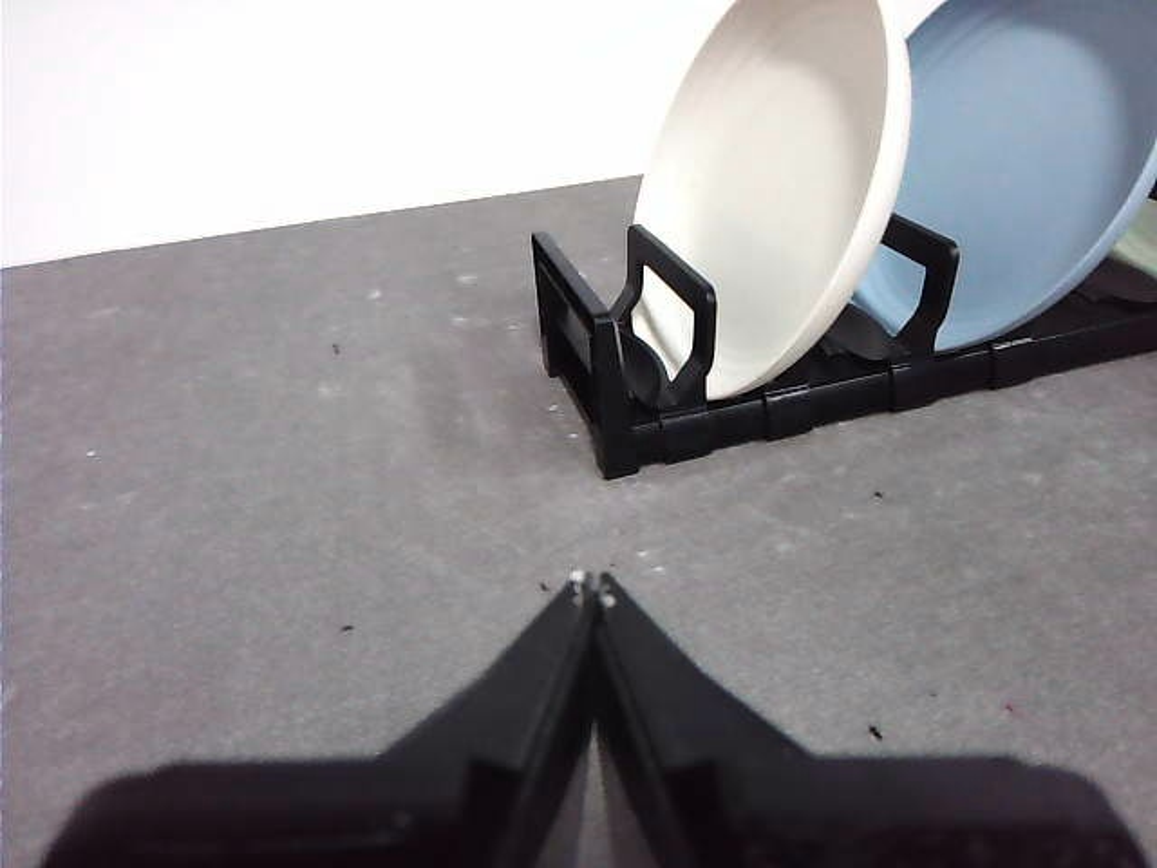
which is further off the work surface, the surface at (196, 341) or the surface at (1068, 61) The surface at (1068, 61)
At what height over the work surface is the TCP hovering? Approximately 11.9 cm
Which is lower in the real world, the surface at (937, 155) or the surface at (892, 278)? The surface at (892, 278)
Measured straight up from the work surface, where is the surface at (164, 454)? Approximately 0.0 cm
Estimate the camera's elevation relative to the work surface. Approximately 21.3 cm
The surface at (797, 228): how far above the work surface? Approximately 8.6 cm
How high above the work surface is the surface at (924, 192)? Approximately 7.0 cm
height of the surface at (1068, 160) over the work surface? Approximately 10.2 cm
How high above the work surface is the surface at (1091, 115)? Approximately 12.0 cm
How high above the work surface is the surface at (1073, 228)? Approximately 8.1 cm
